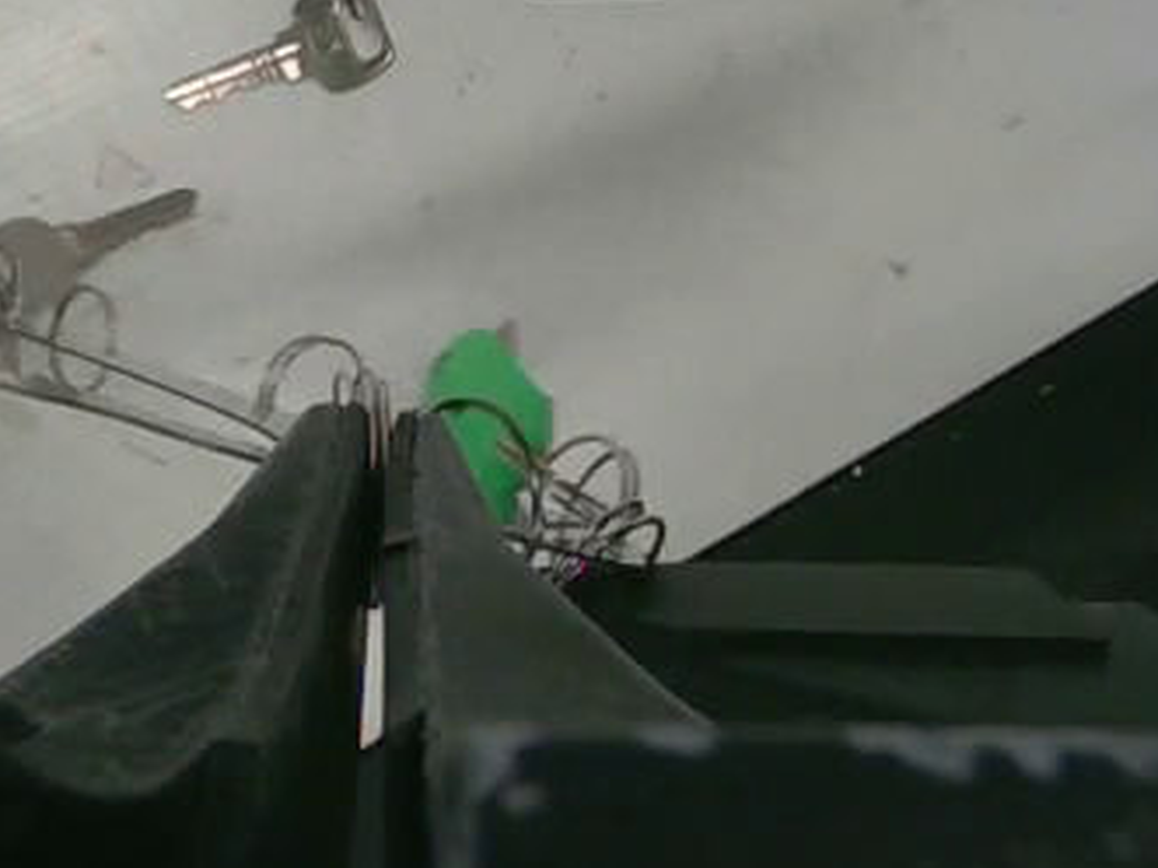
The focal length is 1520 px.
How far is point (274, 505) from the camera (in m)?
0.11
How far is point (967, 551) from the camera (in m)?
0.39
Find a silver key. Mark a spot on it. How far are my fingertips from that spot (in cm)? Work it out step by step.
Where the fingertips would meet: pixel (380, 436), depth ~ 14.9 cm
Silver key: pixel (334, 50), depth ~ 35.3 cm
Ahead = object depth - fingertip depth = 35.3 - 14.9 = 20.4 cm
Right of the fingertips ~ -1.8 cm
Down from the fingertips ~ -6.6 cm
Distance = sqrt(ahead**2 + right**2 + down**2) = sqrt(20.4**2 + (-1.8)**2 + (-6.6)**2) = 21.5 cm
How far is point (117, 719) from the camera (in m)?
0.07
